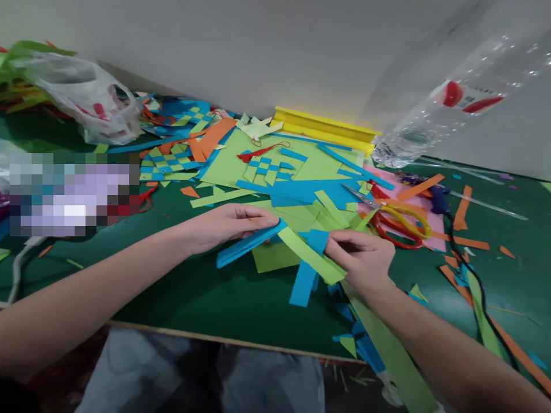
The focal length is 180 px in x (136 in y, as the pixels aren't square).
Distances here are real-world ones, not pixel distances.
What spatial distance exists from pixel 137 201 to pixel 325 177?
1.142ft

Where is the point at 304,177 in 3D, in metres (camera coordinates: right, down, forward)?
(0.059, -0.077, 0.369)

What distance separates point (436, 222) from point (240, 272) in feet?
1.302

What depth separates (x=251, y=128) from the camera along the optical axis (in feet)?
1.393

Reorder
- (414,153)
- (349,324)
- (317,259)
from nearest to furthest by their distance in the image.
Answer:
(317,259), (349,324), (414,153)

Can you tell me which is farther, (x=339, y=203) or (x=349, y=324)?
(x=339, y=203)

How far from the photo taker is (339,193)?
358 mm

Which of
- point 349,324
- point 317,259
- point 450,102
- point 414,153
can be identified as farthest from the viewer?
point 414,153

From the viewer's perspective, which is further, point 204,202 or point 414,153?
point 414,153

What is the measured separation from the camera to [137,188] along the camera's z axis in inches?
11.51

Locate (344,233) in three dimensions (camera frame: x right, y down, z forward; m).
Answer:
(0.075, 0.040, 0.196)

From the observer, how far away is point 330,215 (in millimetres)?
323

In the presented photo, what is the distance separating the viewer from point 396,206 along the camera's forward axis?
360mm

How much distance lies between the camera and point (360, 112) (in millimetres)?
419

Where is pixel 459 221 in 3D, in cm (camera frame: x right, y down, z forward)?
(38.3, 4.2, 38.3)

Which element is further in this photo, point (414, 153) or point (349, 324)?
point (414, 153)

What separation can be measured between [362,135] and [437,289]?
0.442 meters

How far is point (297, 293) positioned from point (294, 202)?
19.1 centimetres

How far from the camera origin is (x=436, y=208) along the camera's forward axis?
1.258 ft

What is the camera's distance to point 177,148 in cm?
36.0

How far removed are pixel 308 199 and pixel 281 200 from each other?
51 mm

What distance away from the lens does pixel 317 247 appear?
0.188 metres

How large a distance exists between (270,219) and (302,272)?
0.083 m
